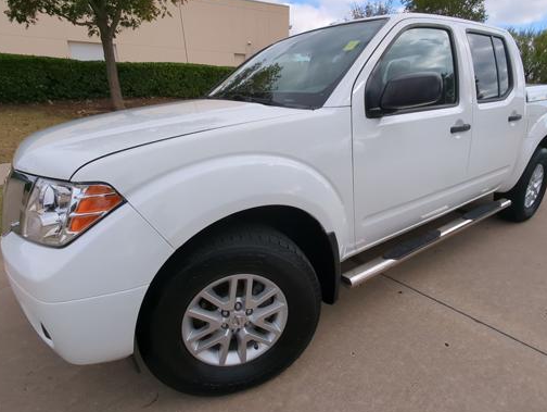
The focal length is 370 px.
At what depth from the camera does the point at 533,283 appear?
9.07 ft

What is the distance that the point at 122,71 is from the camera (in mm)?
12849

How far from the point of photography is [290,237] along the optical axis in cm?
211

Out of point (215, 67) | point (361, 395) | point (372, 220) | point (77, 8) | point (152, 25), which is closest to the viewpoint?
point (361, 395)

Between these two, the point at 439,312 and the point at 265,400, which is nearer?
the point at 265,400

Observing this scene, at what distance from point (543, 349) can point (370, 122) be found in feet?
5.39

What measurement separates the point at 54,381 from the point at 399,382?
1833mm

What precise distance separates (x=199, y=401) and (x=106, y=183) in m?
1.19

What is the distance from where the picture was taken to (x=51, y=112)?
35.2 feet

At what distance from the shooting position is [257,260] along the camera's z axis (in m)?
1.72

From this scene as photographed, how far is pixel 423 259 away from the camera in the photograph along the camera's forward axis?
3.21 m

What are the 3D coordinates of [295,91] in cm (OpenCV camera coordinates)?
(13, -67, 217)

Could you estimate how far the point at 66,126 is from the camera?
6.77 feet

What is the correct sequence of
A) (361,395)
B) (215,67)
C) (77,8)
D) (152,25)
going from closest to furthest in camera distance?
1. (361,395)
2. (77,8)
3. (215,67)
4. (152,25)

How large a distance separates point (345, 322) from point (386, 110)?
4.50ft

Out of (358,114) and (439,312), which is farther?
(439,312)

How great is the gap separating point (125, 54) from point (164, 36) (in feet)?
8.24

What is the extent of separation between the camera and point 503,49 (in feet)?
10.7

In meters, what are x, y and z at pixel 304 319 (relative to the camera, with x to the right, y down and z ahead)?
(0.16, 0.59, 1.94)

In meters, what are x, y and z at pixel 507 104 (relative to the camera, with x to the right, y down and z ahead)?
(2.01, -0.87, 3.06)

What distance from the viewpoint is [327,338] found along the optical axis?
2.29m

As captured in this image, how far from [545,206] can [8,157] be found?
8.64 m

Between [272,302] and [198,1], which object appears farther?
[198,1]
